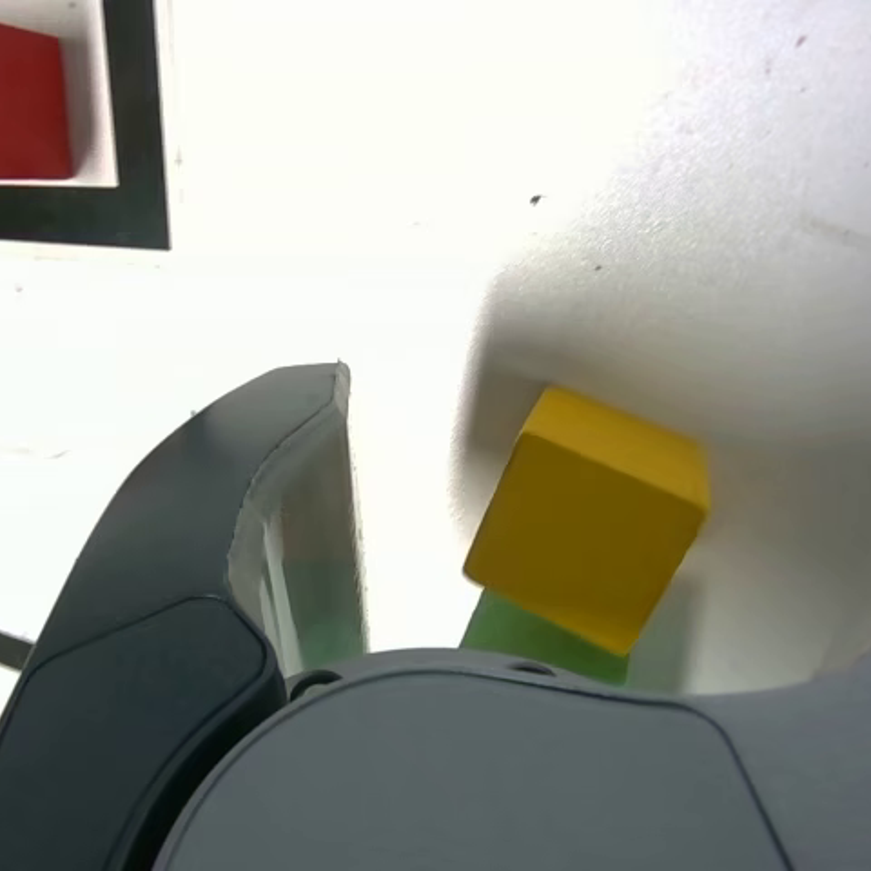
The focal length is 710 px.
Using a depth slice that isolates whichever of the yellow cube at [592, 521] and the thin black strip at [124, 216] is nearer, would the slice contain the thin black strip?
no
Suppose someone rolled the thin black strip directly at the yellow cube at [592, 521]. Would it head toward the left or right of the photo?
right
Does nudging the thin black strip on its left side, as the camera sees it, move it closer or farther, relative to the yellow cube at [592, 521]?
closer
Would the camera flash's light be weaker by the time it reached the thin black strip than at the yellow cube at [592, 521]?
yes
